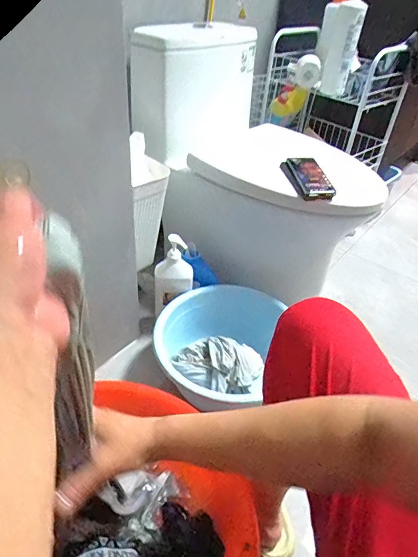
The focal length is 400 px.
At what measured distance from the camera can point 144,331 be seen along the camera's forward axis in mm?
1151

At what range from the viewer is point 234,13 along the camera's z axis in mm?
1181

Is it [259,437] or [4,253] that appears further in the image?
[259,437]

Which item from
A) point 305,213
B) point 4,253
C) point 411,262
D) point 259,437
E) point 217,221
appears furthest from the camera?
point 411,262

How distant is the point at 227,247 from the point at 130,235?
1.148ft

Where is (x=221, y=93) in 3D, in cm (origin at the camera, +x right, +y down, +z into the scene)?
(3.6, -51.5, 111.9)

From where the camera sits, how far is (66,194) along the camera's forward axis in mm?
711

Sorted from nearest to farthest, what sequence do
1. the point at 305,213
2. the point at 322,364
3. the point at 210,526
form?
the point at 322,364 → the point at 210,526 → the point at 305,213

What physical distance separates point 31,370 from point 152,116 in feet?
3.174

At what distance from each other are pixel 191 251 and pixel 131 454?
0.698 metres

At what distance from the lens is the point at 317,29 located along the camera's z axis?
48.30 inches

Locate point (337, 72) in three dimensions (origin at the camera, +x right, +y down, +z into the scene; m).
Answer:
(0.366, -0.586, 1.143)

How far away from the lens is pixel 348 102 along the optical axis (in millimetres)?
1144

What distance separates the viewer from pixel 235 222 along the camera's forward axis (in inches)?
40.98

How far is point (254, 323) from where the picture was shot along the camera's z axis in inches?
39.90

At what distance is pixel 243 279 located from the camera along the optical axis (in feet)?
4.008

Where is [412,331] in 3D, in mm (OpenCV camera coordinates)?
(601, 157, 1187)

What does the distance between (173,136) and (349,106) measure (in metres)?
0.540

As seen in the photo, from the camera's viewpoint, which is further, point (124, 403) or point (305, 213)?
point (305, 213)

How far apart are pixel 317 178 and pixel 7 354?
2.764ft

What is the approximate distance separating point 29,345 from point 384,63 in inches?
48.06

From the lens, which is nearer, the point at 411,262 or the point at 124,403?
the point at 124,403

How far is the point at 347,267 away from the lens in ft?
4.467
